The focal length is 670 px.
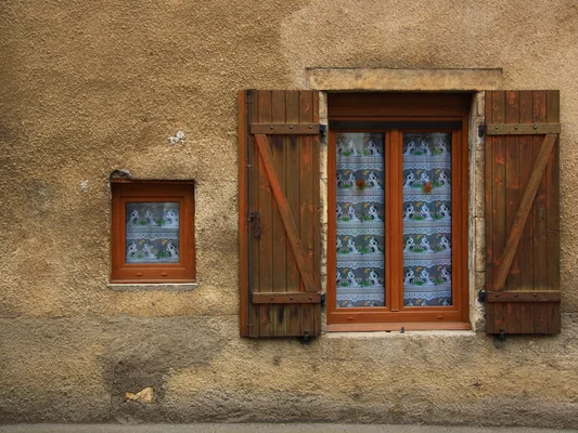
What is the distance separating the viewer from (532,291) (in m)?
4.58

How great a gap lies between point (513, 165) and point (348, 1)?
5.24 ft

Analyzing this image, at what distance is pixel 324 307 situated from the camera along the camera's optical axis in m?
4.64

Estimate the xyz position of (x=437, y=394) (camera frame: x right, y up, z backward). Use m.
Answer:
(1.02, -1.23, -4.61)

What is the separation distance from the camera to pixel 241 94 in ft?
15.0

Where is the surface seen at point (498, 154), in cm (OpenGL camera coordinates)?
(144, 43, -461)

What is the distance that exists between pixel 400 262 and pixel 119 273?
199 cm

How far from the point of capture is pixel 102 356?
4552mm

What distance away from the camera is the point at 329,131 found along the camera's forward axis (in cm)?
485

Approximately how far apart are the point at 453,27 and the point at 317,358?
2472mm

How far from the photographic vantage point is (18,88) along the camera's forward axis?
455 cm

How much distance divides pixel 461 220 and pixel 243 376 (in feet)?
6.24

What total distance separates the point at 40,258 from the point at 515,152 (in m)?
3.32

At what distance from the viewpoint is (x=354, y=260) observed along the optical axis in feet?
16.0

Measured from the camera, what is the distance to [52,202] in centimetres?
456

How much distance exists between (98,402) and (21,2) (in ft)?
9.01

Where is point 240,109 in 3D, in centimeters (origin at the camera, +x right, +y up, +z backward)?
(-33, 72, -455)

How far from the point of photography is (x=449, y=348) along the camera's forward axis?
4625 millimetres
